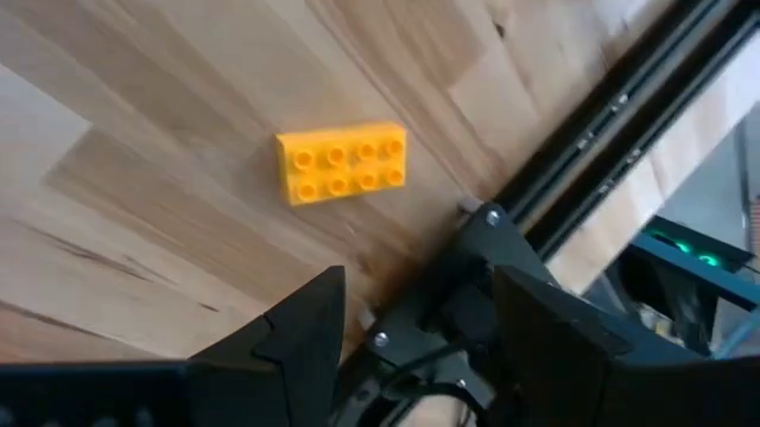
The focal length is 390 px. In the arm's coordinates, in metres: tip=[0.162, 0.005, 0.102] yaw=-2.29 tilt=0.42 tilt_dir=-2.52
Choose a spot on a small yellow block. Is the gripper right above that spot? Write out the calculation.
Small yellow block: pixel (341, 161)
Where the gripper would land: (329, 172)
Offset right in the image ~ 0.006 m
Offset up in the image ~ 0.005 m
Image right, in the arm's axes = (cos(yaw), sin(yaw)) = (cos(-2.29), sin(-2.29)) = (-0.659, -0.752)
Image up, in the arm's axes = (-sin(yaw), cos(yaw)) = (0.752, -0.659)
Move = offset right * image right + offset up * image up = 0.006 * (-0.659, -0.752) + 0.005 * (0.752, -0.659) = (0.000, -0.008) m
Target = tip + move = (0.162, 0.005) + (0.000, -0.008) = (0.162, -0.003) m
Distance to move = sqrt(0.000**2 + (-0.008)**2) = 0.008 m
Lined up (within 0.02 m)? 0.008 < 0.02, so yes
